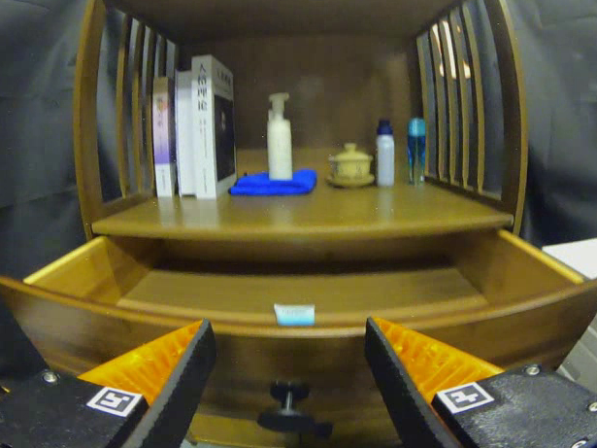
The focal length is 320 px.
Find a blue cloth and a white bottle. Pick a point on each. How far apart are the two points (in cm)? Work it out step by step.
Blue cloth: pixel (253, 184), depth ≈ 53.2 cm
White bottle: pixel (280, 125), depth ≈ 55.2 cm
Offset across the image ≈ 12.7 cm
Depth offset = 55.2 − 53.2 = 2.0 cm
Distance = √(offset across the image² + depth offset²) = √(12.7² + 2.0²) = 12.9 cm
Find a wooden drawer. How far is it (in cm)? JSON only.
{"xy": [474, 288], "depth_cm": 34.6}
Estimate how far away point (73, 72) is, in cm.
84.4
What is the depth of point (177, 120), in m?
0.501
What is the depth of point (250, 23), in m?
0.536
